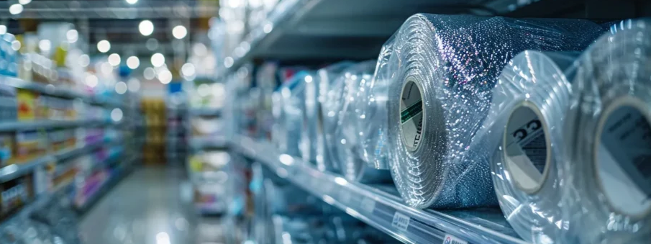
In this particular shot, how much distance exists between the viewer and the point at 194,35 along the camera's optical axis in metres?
16.0

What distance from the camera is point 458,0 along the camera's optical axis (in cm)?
159

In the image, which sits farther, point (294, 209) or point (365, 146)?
point (294, 209)

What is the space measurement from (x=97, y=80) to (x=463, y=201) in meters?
8.92

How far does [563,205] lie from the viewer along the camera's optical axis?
624mm

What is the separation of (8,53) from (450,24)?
3.97 meters

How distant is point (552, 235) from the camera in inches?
25.8

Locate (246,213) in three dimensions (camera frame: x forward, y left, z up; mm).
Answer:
(3658, 498, -575)

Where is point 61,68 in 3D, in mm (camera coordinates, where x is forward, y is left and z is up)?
(6199, 2835, 580)

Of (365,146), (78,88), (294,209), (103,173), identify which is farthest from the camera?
(103,173)

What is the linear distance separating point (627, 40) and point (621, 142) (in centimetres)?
9

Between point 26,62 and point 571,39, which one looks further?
point 26,62

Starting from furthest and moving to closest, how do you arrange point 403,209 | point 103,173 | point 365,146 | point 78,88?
1. point 103,173
2. point 78,88
3. point 365,146
4. point 403,209

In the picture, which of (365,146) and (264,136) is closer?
(365,146)

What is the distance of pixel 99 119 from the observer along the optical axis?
8687 millimetres

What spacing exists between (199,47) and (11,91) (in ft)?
17.8

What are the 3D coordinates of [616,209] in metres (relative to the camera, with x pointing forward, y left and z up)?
(0.56, -0.27, -0.08)

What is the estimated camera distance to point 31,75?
15.8ft

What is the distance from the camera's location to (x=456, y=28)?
92cm

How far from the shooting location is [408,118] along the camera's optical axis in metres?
1.05

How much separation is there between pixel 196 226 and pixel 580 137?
250 inches

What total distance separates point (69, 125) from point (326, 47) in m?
4.87

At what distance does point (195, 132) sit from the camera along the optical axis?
25.8ft
